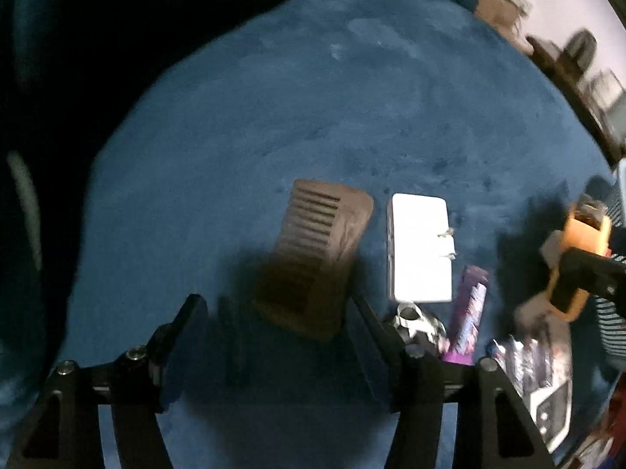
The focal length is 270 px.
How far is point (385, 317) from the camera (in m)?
0.131
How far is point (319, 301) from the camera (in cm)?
13.4
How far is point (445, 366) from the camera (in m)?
0.069
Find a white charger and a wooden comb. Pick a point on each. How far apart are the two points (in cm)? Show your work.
White charger: pixel (420, 246), depth ≈ 13.1 cm
Wooden comb: pixel (316, 259), depth ≈ 14.0 cm
Gap across the image ≈ 5.8 cm
Depth gap = 14.0 - 13.1 = 0.9 cm
Total distance = √(gap across the image² + depth gap²) = √(5.8² + 0.9²) = 5.9 cm
